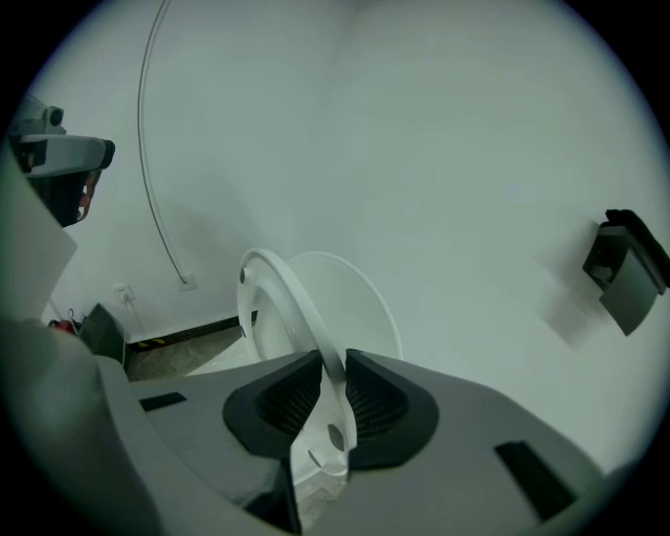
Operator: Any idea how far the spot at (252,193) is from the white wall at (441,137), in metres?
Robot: Approximately 0.729 metres.
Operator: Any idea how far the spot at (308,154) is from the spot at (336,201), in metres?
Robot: Approximately 0.345 metres.
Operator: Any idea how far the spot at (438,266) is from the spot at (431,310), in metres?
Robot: Approximately 0.129 metres.
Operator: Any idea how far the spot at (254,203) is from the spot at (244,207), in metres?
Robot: Approximately 0.053 metres.
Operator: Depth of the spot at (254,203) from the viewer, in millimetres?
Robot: The depth is 661 millimetres.
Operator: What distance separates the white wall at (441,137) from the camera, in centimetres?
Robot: Its depth is about 29.0 centimetres.
